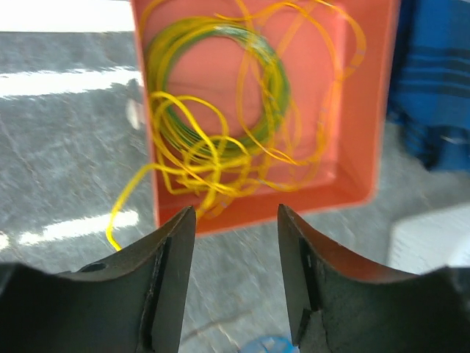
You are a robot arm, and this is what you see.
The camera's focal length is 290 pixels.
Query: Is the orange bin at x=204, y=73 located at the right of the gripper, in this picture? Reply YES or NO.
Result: NO.
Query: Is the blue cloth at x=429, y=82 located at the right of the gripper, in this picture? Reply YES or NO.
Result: YES.
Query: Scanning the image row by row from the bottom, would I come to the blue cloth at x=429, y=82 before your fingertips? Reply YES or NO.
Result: NO.
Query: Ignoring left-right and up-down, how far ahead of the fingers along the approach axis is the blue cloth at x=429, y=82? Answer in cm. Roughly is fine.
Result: Approx. 14 centimeters.
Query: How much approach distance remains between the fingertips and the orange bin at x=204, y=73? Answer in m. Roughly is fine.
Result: Approx. 0.14 meters.
